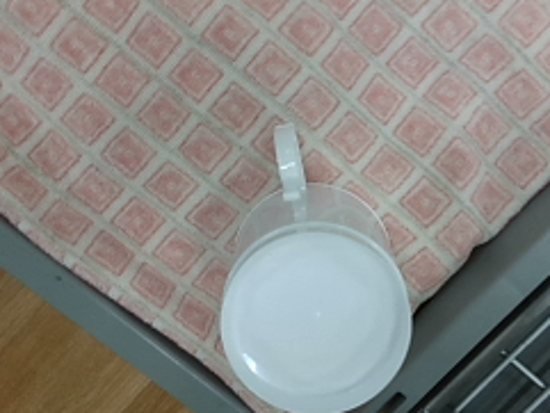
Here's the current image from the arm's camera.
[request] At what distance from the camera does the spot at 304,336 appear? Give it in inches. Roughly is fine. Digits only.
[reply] 10
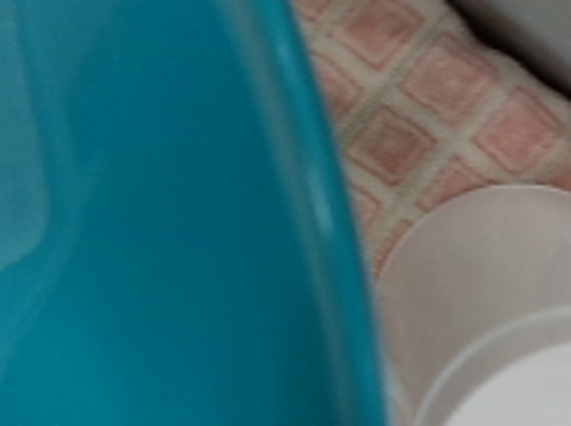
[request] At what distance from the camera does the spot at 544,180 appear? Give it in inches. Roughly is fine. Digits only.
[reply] 9
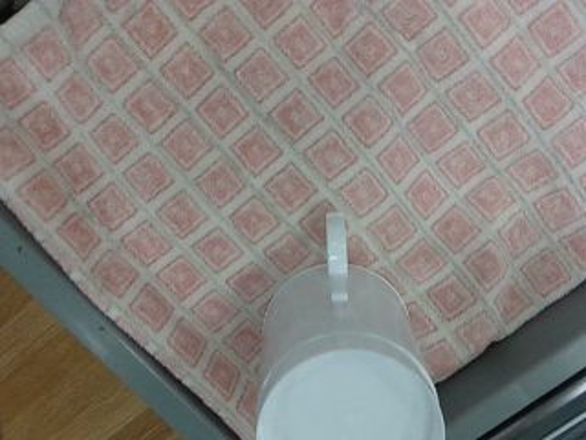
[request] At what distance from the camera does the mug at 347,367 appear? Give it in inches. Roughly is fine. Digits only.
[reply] 8
